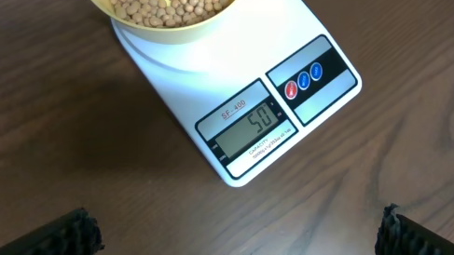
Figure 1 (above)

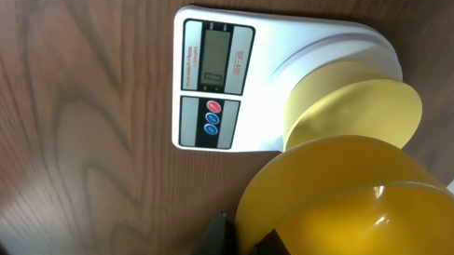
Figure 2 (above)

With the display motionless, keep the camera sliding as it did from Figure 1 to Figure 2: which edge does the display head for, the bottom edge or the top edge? the top edge
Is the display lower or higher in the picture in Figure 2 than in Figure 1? higher
